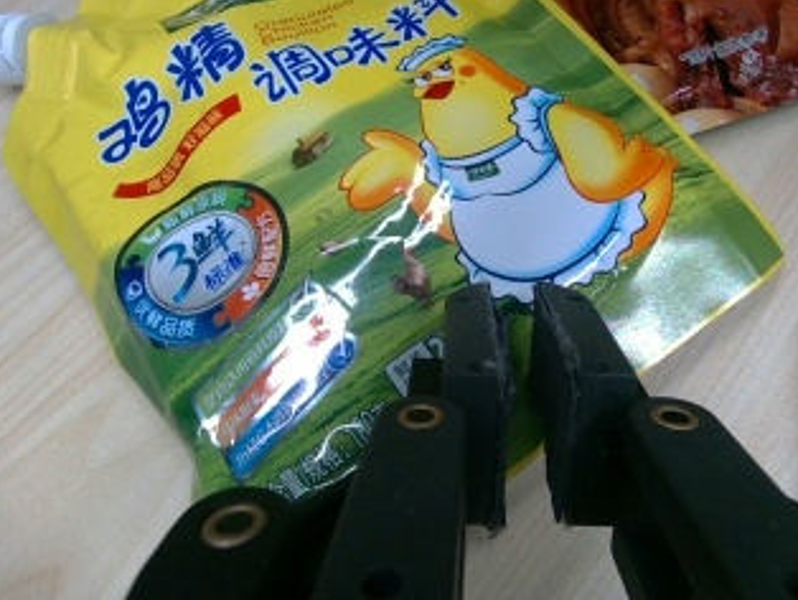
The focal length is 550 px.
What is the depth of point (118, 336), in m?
0.129
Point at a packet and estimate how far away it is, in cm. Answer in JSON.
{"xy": [298, 158], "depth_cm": 13.1}
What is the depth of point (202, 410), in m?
0.113
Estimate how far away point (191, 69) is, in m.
0.147
